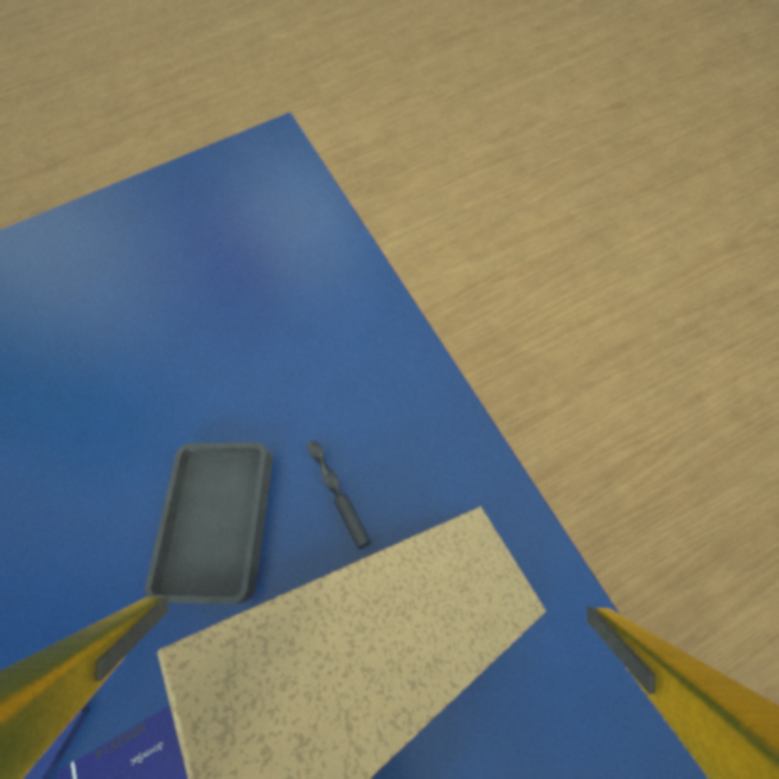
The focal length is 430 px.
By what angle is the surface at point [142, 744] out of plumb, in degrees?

90

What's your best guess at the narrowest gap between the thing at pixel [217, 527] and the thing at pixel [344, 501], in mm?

31

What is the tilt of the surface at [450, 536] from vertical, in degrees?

46

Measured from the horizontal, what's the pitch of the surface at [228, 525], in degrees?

0

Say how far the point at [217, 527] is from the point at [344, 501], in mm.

100

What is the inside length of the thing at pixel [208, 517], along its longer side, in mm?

106

